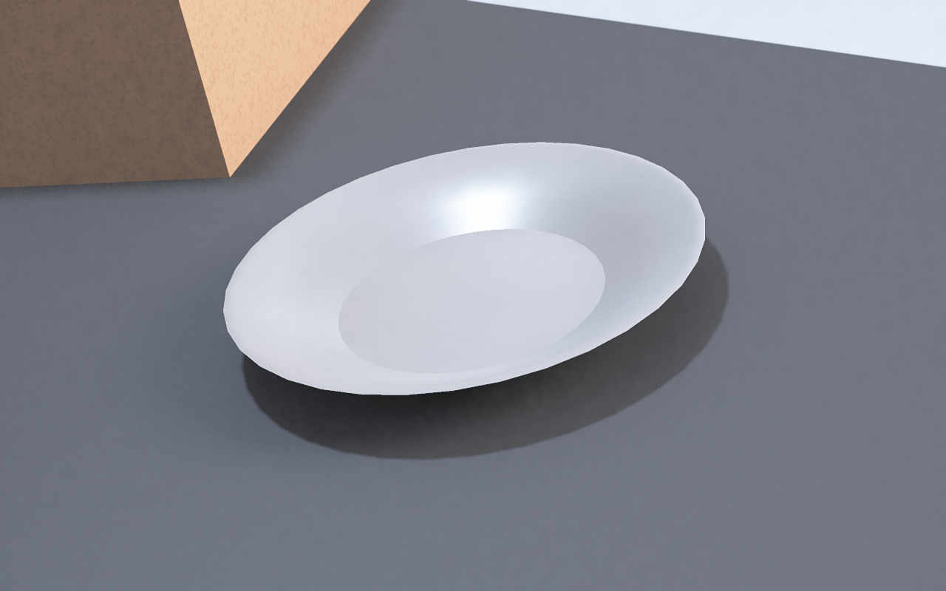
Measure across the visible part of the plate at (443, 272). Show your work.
Actual size ~ 16.8 cm
Endpoints: (225, 316), (704, 220)
Apparent size = sqrt((704 - 225)**2 + (316 - 220)**2) = 489 px
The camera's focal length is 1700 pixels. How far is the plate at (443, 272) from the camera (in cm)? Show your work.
Depth = focal length * actual size / apparent size = 1700 * 16.8 / 489 = 58.4 cm
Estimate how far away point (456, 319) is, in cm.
58.9
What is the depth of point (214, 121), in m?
0.72
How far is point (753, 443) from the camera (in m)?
0.50
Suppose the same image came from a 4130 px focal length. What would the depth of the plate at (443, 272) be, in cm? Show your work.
Depth = focal length * actual size / apparent size = 4130 * 16.8 / 489 = 141.9 cm
